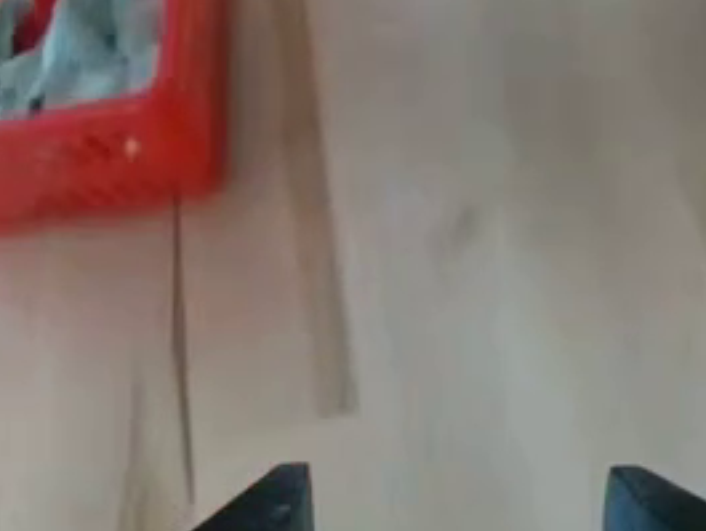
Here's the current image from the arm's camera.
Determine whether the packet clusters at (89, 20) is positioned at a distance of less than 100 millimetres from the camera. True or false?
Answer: false
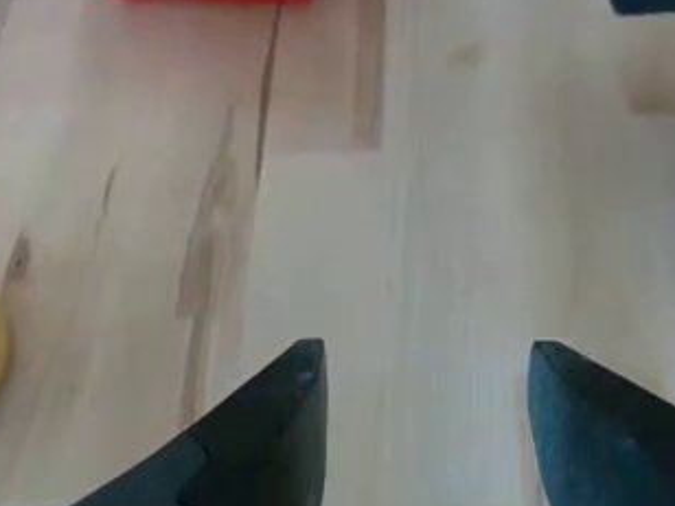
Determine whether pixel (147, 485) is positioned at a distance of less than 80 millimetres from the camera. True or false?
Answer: true
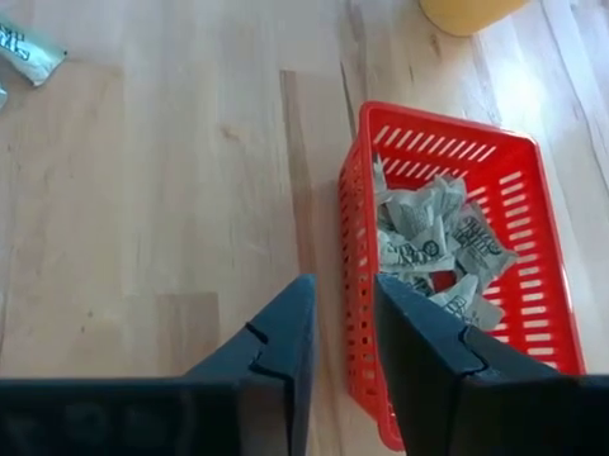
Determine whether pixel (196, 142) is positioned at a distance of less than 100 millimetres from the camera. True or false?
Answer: false
